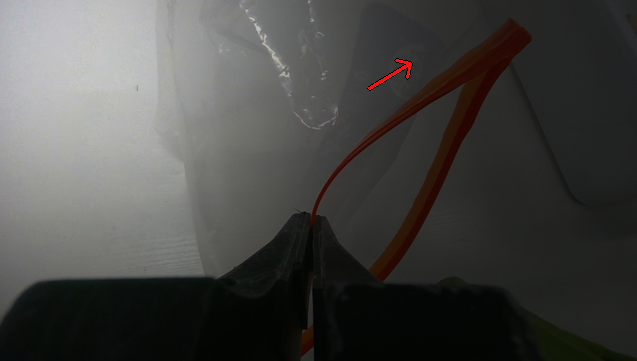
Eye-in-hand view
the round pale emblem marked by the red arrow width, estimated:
4.2 centimetres
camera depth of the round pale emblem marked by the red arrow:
42.4 centimetres
